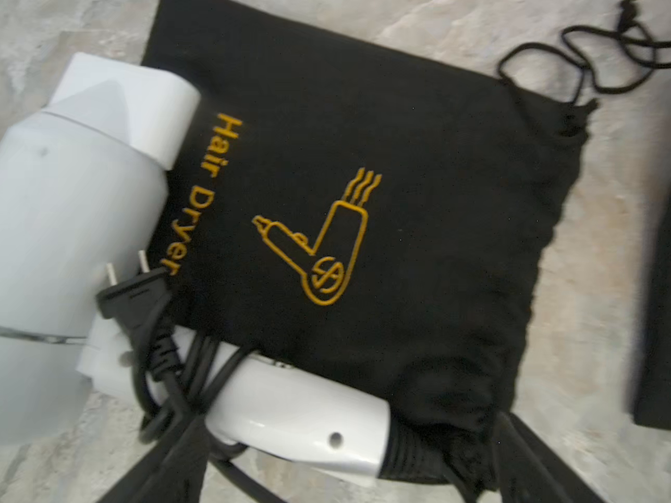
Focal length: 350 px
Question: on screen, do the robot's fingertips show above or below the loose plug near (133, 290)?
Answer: below

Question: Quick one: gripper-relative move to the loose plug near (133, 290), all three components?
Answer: left 8.9 cm, then up 0.3 cm, then forward 5.5 cm

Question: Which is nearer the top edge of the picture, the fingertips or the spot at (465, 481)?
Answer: the fingertips

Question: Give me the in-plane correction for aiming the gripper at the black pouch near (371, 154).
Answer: right 1.1 cm, then up 3.7 cm

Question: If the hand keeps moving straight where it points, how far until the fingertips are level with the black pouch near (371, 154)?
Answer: 12.4 cm

